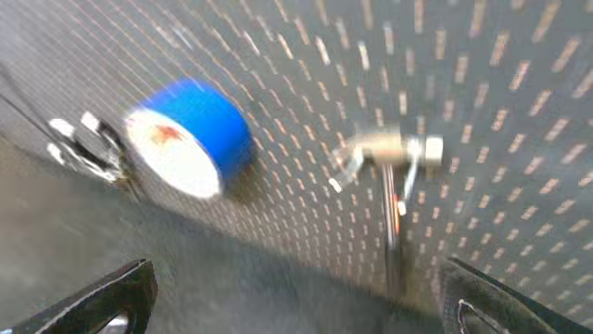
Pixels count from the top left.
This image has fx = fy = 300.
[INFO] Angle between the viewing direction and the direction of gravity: 41 deg
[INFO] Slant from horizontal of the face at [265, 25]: 87 deg
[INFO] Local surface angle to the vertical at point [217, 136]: 25 deg
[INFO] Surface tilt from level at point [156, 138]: 90 deg
